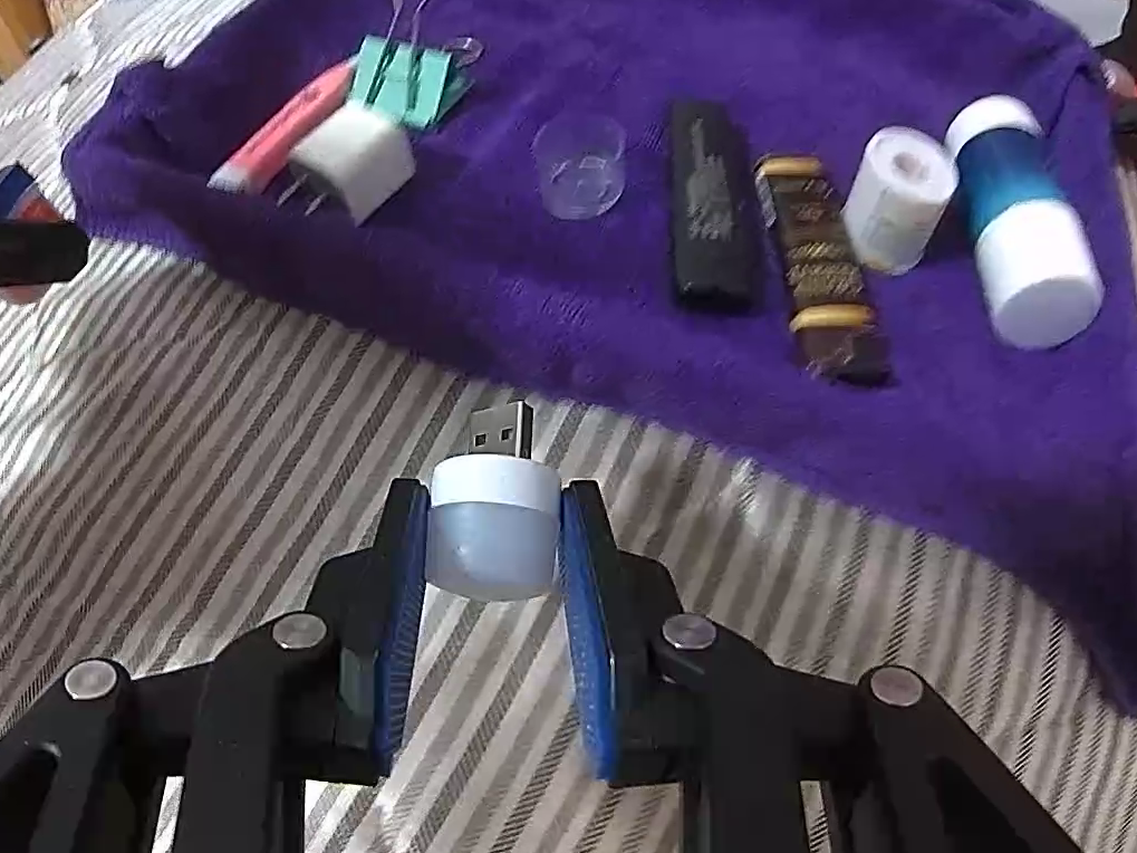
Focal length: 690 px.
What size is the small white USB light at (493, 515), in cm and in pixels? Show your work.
Physical span: about 3.6 cm
Opposite edges: (490, 603), (498, 407)
Apparent span = sqrt((498 - 490)^2 + (603 - 407)^2) = 196 px
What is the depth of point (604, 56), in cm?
25.0
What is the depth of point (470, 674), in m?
0.14
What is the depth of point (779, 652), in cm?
13.2
